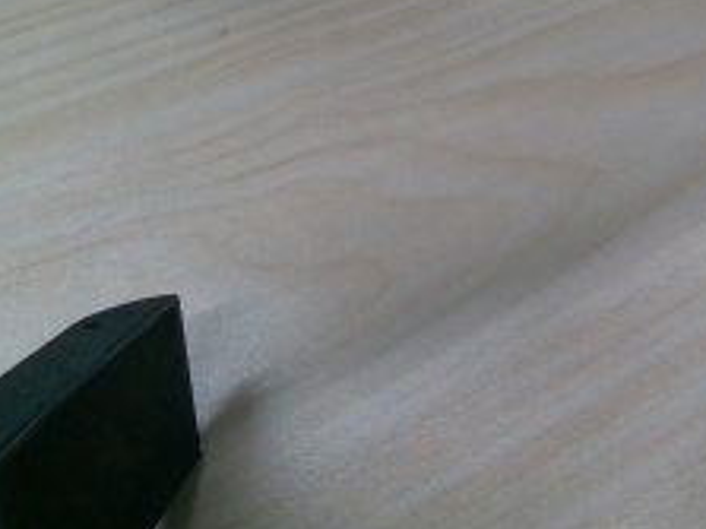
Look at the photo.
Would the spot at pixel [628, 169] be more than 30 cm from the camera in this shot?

no

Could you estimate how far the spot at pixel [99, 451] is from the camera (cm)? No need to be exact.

about 9 cm

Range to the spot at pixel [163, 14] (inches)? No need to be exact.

about 8 in

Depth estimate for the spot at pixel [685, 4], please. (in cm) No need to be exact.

about 18 cm

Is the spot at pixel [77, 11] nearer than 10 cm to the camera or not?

no

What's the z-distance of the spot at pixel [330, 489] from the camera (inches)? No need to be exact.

about 5 in

